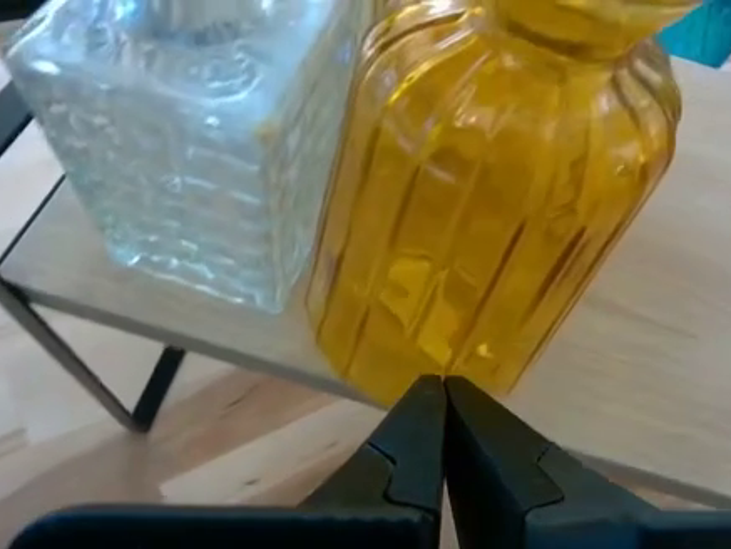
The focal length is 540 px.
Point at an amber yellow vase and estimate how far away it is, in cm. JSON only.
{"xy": [512, 119], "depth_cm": 8.6}
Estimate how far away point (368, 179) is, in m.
0.102
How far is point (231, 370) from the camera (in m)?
0.296
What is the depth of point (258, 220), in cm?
12.1
